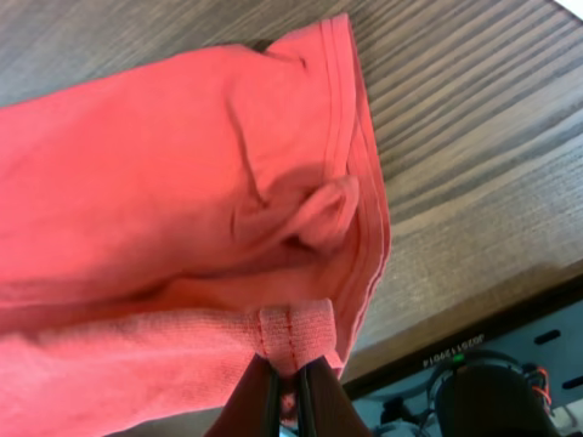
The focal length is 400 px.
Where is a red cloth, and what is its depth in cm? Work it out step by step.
Location: (148, 208)
Opposite edges: (94, 81), (174, 413)
Apparent span = √((174 − 94)² + (413 − 81)²) = 342 px
Physical span ≈ 24.6 cm
Distance from the camera = focal length × physical span / apparent span = 400 × 24.6 / 342 = 28.8 cm
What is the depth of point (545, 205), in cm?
24.7
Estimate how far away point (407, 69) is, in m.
0.234
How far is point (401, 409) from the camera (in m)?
0.277
